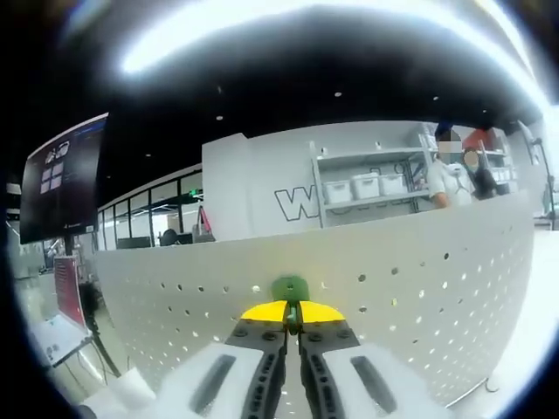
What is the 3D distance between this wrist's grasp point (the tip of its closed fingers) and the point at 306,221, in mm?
2519

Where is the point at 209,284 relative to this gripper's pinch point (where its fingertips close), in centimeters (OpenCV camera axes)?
(-7.6, 0.0, 0.3)

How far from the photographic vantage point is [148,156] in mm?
2562

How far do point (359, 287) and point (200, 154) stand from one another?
3.620 m

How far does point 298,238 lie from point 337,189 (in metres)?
1.931

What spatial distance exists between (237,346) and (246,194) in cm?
268.7

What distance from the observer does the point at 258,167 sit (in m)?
2.744

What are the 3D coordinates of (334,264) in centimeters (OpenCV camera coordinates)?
(3.0, 3.3, 11.9)

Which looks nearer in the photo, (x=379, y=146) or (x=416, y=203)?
(x=379, y=146)

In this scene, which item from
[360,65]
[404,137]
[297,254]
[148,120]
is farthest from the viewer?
[404,137]

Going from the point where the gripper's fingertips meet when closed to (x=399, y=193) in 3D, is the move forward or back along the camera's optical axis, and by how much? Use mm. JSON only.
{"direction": "forward", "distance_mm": 1749}

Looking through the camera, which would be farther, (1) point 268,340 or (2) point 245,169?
(2) point 245,169

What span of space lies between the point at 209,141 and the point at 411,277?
3.259 metres

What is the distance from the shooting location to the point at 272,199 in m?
2.702

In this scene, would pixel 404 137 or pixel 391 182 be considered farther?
pixel 404 137

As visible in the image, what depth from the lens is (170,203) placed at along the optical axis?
11.754 feet

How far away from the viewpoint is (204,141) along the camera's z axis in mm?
2710

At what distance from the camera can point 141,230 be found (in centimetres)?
369.7

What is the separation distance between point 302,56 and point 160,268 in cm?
205.8

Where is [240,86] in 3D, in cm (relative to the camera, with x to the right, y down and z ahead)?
(-57.5, -147.6, 170.9)

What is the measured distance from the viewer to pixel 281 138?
2.733 m

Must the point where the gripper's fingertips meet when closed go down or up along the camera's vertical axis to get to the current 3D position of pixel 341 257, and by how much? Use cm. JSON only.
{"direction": "up", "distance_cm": 2.7}

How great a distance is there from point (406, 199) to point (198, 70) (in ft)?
9.995

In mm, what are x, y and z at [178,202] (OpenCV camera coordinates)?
(-2470, -257, 3553)

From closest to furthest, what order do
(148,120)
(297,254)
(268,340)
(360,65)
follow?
(268,340) → (297,254) → (360,65) → (148,120)

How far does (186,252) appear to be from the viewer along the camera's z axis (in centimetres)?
13.4

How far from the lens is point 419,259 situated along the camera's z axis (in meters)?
0.110
